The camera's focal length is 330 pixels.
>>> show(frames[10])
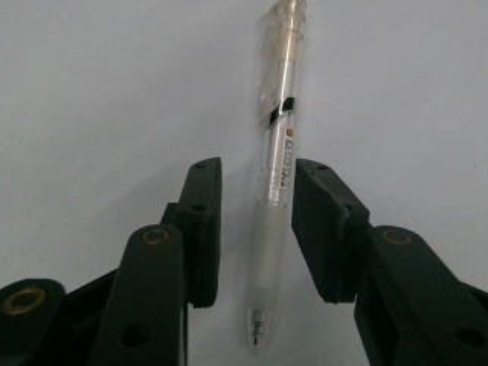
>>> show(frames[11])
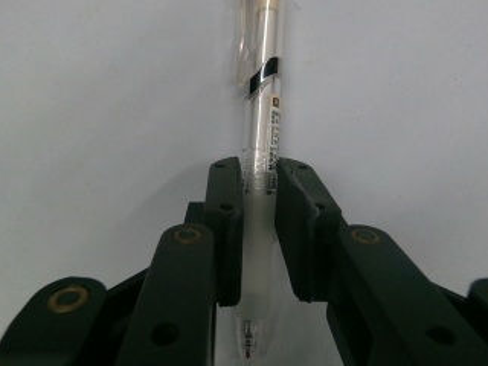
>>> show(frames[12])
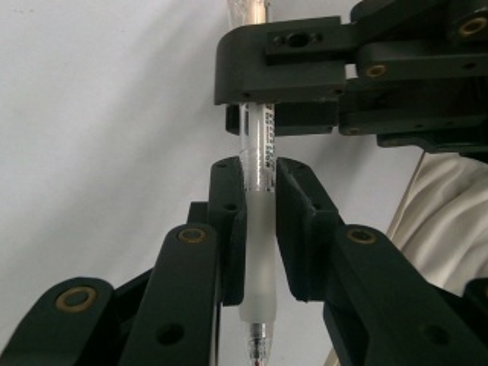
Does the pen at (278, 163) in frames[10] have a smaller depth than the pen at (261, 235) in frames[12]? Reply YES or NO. NO
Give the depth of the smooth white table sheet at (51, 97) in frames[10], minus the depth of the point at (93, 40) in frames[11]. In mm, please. 28 mm
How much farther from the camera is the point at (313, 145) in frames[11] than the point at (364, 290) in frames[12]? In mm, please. 55 mm
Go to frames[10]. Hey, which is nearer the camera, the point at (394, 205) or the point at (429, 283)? the point at (429, 283)
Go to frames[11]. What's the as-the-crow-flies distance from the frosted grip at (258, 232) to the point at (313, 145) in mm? approx. 38 mm
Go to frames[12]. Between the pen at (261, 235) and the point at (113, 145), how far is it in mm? approx. 87 mm
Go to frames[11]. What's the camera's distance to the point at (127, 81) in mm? approx. 116 mm
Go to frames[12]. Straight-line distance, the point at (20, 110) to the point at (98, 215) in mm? approx. 53 mm
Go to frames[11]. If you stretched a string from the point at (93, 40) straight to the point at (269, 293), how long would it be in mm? approx. 105 mm
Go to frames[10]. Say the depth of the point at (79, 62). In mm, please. approx. 145 mm
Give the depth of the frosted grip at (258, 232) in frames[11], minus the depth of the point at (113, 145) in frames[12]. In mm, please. -48 mm
